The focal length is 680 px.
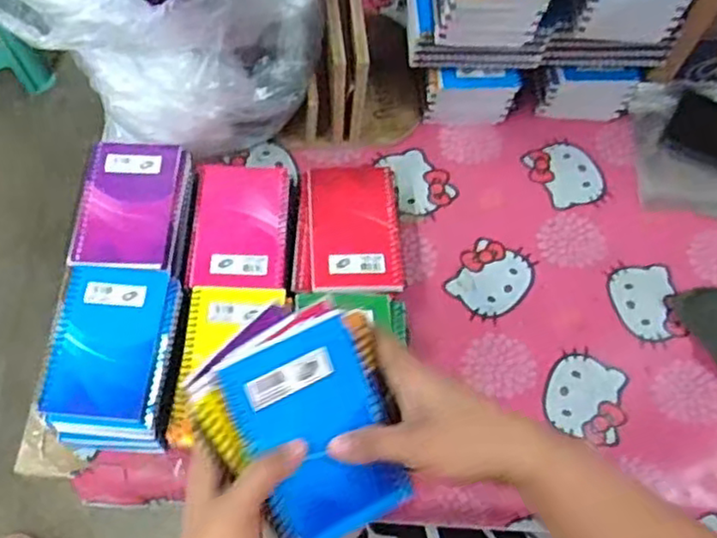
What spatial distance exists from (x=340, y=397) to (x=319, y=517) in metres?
0.082

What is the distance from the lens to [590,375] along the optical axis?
629 millimetres

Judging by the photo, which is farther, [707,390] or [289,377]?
[707,390]

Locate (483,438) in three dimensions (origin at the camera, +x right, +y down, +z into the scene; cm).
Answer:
(7.3, 9.9, 40.2)

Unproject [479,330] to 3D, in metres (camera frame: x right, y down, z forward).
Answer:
(0.113, 0.058, 0.643)

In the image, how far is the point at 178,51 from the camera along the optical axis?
22.65 inches

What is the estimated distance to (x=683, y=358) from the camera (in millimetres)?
648

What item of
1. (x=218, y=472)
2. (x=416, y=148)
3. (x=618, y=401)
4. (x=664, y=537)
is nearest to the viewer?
(x=664, y=537)

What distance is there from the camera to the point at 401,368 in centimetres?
43.1

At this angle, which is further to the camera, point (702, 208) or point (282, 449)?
point (702, 208)

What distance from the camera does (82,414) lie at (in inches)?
20.68

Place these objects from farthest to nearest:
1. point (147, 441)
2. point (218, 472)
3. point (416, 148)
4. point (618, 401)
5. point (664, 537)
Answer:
point (416, 148), point (618, 401), point (147, 441), point (218, 472), point (664, 537)

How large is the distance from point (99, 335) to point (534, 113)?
19.80 inches

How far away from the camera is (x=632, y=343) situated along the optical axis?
655 mm

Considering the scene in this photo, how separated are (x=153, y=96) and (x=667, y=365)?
0.525m

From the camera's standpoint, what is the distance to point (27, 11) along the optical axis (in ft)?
1.875

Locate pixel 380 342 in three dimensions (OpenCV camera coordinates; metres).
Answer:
(0.014, 0.048, 0.445)

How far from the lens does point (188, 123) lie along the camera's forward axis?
619 millimetres

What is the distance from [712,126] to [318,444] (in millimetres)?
634

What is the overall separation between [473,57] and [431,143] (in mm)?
99

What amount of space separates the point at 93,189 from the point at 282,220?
174 mm

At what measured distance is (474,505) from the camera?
0.574m
